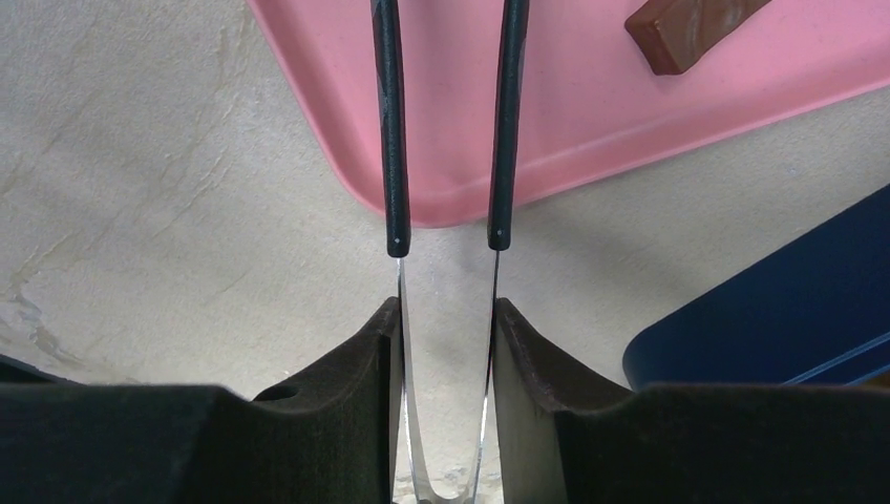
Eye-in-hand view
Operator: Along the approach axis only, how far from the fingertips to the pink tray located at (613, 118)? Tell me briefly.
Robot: Around 1.9 inches forward.
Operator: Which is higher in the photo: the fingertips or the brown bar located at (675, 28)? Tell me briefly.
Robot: The brown bar located at (675, 28) is higher in the photo.
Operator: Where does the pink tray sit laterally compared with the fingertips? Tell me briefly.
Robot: Roughly 2.1 inches right.
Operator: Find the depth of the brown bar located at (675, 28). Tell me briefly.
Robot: Roughly 4.9 inches from the viewpoint.
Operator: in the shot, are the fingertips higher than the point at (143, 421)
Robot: Yes.
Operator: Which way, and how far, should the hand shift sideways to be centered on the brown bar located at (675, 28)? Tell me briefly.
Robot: Maybe 2.5 inches right.
